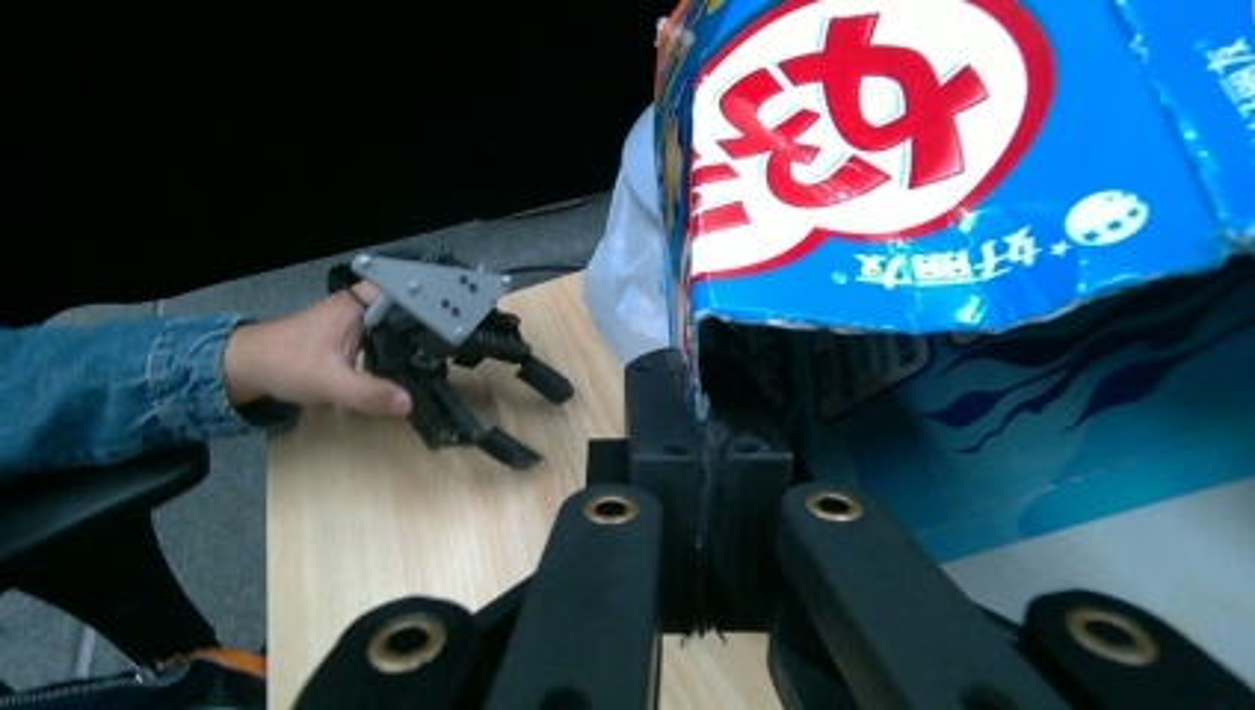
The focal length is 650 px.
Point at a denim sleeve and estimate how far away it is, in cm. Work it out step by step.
Pixel: (110, 386)
Opposite edges: (137, 321), (148, 448)
Size in pixels = √((148 − 137)² + (448 − 321)²) = 127 px
Actual size ≈ 8.0 cm
Depth = focal length × actual size / size in pixels = 650 × 8.0 / 127 = 40.9 cm
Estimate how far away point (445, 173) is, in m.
1.449
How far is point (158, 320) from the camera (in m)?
0.400
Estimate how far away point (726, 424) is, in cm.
8.4
